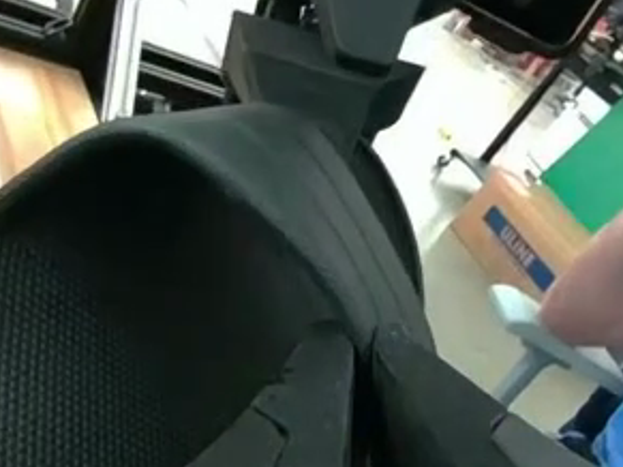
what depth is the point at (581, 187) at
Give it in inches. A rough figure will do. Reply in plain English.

Relative to the camera, the point at (581, 187) sits at a depth of 144 inches.

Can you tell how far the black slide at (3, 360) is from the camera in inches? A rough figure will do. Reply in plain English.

The camera sees the black slide at (3, 360) at a depth of 4 inches.

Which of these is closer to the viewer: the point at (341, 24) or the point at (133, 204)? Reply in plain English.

Looking at the point at (341, 24) and the point at (133, 204), what sits nearer the lens is the point at (133, 204).

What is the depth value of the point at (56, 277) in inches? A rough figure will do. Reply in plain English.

The depth at the point at (56, 277) is 5 inches.

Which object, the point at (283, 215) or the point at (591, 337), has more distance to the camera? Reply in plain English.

Out of the point at (283, 215) and the point at (591, 337), the one further from the camera is the point at (591, 337).

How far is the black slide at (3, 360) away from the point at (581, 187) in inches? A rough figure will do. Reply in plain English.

The black slide at (3, 360) and the point at (581, 187) sit about 152 inches from each other.

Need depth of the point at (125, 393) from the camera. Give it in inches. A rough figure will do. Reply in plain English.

From where the picture was taken, the point at (125, 393) is about 5 inches away.

